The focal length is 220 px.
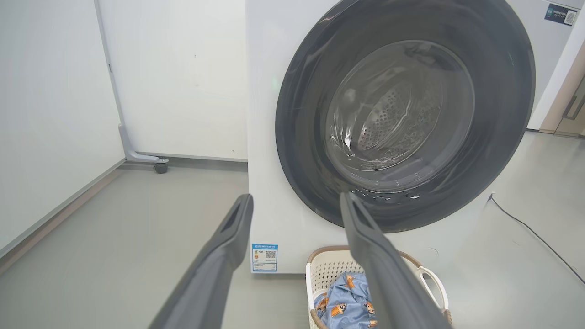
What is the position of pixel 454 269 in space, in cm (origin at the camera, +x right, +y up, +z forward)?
(53.9, -31.4, 73.0)

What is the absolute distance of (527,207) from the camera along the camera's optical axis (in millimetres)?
1143

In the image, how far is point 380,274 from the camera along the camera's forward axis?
0.071 meters

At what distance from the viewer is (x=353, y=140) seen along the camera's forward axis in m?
0.506

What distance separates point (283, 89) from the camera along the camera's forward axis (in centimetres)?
38.6

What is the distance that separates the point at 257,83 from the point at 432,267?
27.69 inches

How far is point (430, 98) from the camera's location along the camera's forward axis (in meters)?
0.452

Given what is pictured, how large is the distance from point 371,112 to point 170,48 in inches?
34.25

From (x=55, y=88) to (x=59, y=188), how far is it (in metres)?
0.329

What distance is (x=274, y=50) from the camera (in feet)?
1.215

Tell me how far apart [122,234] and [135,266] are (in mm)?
168

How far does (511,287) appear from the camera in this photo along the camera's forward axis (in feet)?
2.231

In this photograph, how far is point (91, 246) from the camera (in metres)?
0.684

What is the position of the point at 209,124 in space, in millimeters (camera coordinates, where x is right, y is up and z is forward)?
(-386, 241, 1037)

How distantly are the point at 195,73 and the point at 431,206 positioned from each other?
980 mm

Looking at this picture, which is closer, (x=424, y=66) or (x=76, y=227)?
(x=424, y=66)

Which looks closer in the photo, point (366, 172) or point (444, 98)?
point (444, 98)

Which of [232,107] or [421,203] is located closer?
[421,203]

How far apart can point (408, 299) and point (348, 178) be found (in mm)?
458

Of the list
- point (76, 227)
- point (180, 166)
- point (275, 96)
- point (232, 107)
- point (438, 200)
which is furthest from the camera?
point (180, 166)

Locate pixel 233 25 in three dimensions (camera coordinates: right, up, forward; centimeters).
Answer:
(-23.0, 58.2, 85.0)

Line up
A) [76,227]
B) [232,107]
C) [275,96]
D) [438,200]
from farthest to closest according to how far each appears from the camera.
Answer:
[232,107]
[76,227]
[438,200]
[275,96]

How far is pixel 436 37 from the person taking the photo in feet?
1.183
